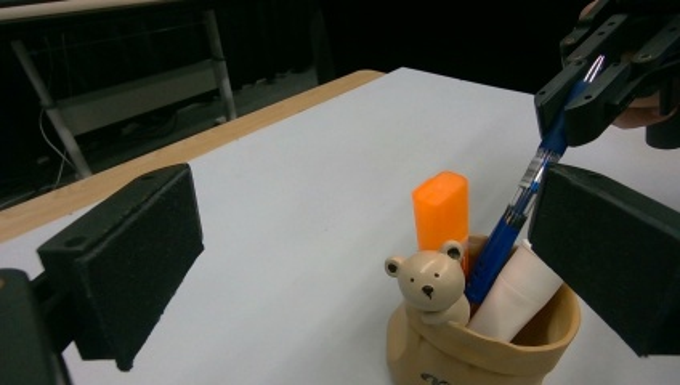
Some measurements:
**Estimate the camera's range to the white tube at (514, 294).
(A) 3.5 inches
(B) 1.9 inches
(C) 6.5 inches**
(C) 6.5 inches

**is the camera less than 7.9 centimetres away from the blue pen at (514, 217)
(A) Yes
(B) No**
(B) No

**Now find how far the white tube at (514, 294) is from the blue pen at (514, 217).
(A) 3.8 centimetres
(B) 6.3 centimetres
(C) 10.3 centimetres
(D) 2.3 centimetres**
(A) 3.8 centimetres

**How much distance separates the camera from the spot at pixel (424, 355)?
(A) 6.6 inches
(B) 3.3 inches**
(A) 6.6 inches

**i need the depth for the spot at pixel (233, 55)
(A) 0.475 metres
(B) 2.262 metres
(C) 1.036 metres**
(B) 2.262 metres

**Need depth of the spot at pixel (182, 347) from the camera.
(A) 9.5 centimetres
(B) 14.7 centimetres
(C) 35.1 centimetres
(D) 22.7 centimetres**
(D) 22.7 centimetres

